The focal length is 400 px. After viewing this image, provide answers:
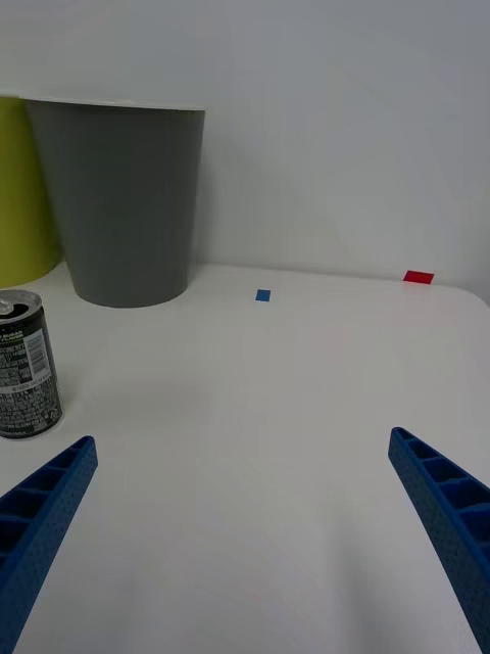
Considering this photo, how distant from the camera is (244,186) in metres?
0.60

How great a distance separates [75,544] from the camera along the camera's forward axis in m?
0.24

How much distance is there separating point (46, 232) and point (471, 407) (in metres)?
0.57

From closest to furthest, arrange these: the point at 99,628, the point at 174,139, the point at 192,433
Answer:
the point at 99,628, the point at 192,433, the point at 174,139

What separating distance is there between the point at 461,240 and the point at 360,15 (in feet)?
1.11

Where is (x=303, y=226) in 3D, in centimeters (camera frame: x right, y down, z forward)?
(9.8, -16.1, 62.3)

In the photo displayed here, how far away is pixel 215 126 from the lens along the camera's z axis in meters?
0.56

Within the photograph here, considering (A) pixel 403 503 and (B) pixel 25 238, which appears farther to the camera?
(B) pixel 25 238

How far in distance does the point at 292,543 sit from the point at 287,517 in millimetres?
18

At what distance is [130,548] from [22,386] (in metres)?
0.13

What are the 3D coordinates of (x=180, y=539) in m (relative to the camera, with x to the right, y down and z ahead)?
(-0.037, 0.129, 0.246)

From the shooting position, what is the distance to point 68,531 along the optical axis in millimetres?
244

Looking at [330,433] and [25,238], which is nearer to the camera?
[330,433]

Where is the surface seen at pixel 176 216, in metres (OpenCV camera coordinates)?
(-0.077, -0.136, 0.479)

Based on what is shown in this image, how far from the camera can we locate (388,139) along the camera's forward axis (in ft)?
1.80

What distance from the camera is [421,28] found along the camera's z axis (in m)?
0.48

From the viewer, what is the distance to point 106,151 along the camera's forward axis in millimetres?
402

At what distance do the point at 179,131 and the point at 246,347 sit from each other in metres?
0.24

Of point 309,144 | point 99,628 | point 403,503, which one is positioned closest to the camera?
point 99,628

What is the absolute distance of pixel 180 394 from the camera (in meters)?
0.37

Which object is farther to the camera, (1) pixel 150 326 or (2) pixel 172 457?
(1) pixel 150 326

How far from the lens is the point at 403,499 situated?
0.921ft

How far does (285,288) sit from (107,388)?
318 mm
